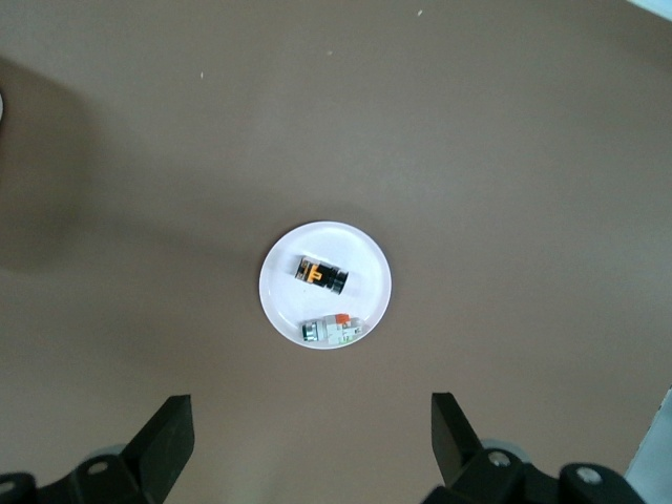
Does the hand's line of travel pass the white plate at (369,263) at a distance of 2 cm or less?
No
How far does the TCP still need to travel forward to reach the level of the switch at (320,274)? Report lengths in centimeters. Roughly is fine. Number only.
38
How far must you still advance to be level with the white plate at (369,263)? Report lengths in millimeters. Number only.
421
